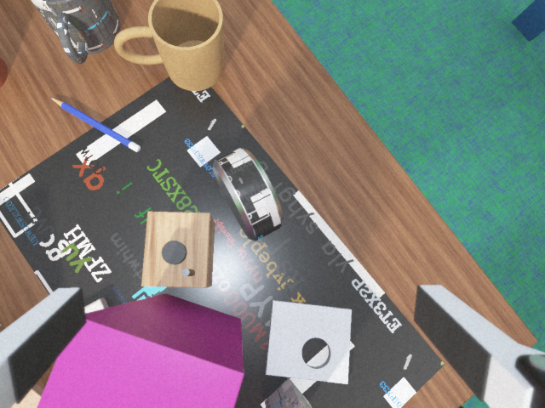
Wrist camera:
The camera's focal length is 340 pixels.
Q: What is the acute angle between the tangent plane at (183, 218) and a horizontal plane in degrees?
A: 0
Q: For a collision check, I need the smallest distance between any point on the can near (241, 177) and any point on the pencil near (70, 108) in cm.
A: 9
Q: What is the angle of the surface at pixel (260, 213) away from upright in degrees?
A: 52
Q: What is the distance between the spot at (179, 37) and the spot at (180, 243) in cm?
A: 25
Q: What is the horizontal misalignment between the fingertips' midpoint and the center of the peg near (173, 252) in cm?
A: 6
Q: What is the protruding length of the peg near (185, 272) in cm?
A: 3
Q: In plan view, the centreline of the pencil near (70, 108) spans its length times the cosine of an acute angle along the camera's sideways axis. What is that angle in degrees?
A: 30
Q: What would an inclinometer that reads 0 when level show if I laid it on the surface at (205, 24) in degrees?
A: 88
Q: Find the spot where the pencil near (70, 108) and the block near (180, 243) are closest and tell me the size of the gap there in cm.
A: 8
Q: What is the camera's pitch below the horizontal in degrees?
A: 77
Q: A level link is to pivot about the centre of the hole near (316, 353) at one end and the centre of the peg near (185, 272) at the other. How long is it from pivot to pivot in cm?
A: 14
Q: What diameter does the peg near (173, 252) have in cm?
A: 2
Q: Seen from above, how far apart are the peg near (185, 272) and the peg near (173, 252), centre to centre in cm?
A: 2
